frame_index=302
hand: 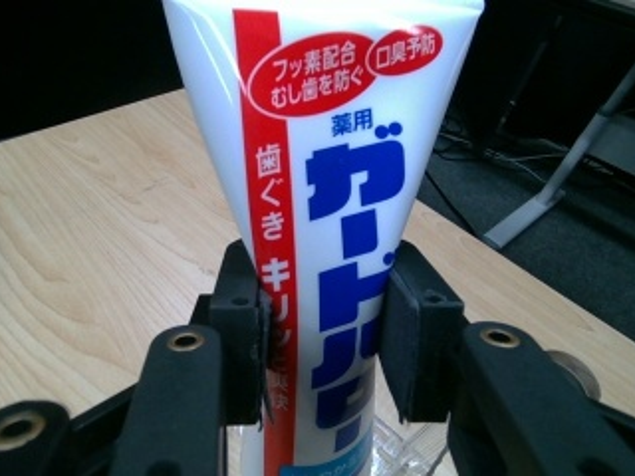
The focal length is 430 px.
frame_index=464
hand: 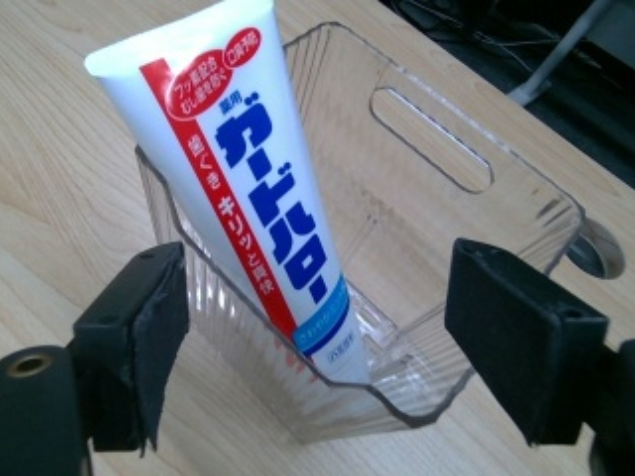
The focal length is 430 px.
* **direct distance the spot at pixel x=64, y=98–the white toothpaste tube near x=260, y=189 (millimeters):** 199
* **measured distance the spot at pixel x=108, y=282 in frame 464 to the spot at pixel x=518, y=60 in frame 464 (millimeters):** 1816
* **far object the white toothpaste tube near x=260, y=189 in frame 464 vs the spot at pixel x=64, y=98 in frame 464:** spot at pixel x=64, y=98 in frame 464
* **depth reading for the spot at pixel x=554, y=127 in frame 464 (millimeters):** 1545
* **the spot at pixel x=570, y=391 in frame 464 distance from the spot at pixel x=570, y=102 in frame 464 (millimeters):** 1880
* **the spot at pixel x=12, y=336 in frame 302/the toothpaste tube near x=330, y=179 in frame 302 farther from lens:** spot at pixel x=12, y=336 in frame 302
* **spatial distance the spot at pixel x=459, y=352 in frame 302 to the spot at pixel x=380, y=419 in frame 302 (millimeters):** 258
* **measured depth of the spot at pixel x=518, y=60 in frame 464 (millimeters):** 1657
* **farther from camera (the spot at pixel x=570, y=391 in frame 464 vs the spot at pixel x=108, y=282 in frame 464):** spot at pixel x=108, y=282 in frame 464
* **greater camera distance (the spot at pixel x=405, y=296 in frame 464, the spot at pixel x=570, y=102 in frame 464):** spot at pixel x=570, y=102 in frame 464
